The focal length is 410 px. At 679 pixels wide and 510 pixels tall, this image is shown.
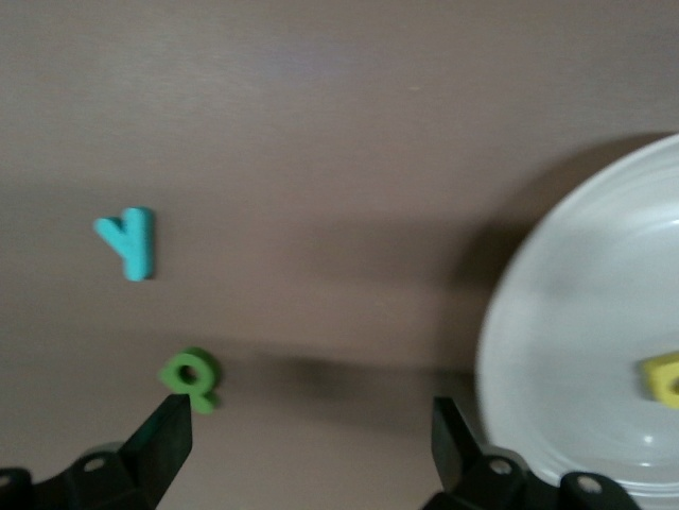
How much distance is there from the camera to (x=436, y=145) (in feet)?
0.59

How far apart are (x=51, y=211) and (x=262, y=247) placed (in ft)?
0.34

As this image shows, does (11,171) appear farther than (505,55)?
Yes

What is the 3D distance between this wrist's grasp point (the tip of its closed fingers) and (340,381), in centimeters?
4.5

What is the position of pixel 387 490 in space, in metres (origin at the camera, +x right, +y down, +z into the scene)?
(0.025, 0.126, 0.221)

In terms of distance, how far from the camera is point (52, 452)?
0.23 meters

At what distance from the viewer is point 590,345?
19.0cm

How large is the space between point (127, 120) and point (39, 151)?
4.6cm

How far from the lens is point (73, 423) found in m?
0.22

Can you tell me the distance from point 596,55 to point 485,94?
4.7cm

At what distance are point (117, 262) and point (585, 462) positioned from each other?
252mm

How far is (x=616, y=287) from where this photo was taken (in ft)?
0.60

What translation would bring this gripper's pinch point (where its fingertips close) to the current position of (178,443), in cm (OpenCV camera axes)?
(-4.5, 0.4, -2.5)

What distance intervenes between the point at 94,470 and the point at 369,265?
5.04 inches

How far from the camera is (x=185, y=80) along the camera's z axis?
180 millimetres

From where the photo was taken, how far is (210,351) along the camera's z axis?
20.8 centimetres

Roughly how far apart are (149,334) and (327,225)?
10.8 cm

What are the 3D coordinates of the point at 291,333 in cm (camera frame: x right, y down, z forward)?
(-2.5, 3.8, 20.4)

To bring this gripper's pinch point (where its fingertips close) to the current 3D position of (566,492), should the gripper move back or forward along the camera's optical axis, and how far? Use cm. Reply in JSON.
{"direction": "back", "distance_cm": 6.9}

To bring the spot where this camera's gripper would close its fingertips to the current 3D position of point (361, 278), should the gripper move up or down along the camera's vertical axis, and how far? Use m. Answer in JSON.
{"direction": "up", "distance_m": 0.049}

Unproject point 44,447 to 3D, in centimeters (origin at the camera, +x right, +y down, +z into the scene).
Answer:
(-16.7, 10.7, 22.7)

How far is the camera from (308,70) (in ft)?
0.58

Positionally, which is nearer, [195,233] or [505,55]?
[505,55]

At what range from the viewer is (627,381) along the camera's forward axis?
0.19 metres
